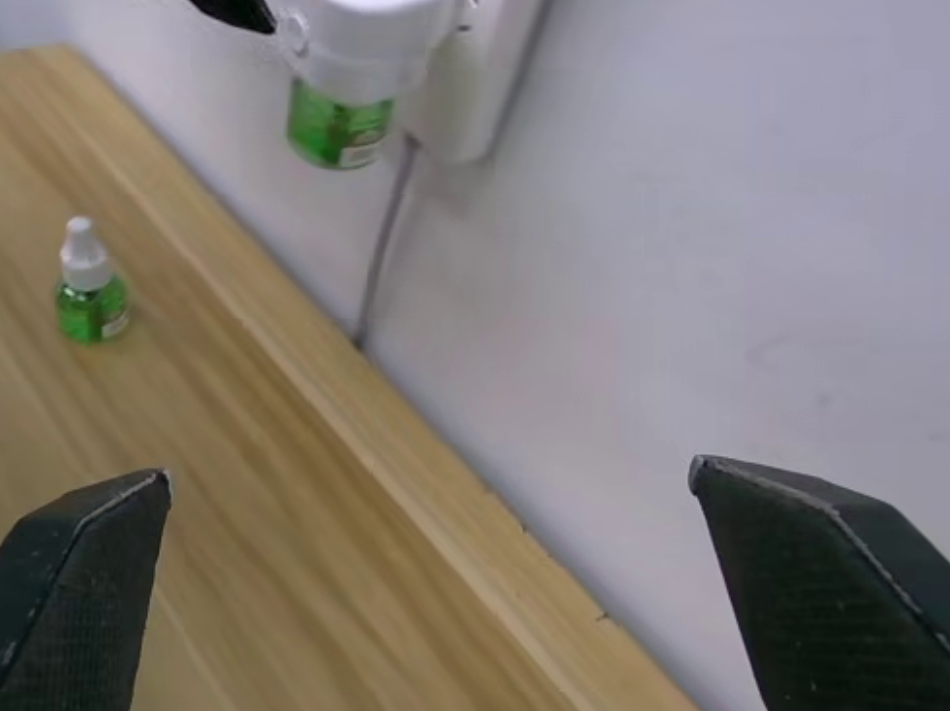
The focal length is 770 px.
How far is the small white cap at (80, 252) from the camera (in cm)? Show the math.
Actual span ≈ 4.0 cm
Opposite edges: (70, 220), (93, 290)
Span in the image = √((93 - 70)² + (290 - 220)²) = 74 px
Depth = focal length × actual span / span in the image = 770 × 4.0 / 74 = 41.6 cm
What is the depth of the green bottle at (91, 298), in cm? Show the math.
Actual span ≈ 7.5 cm
Opposite edges: (84, 217), (95, 343)
Span in the image = √((95 - 84)² + (343 - 217)²) = 126 px
Depth = focal length × actual span / span in the image = 770 × 7.5 / 126 = 45.8 cm
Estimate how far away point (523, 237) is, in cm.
37.3
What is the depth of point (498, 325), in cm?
41.1
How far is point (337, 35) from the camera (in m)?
0.272
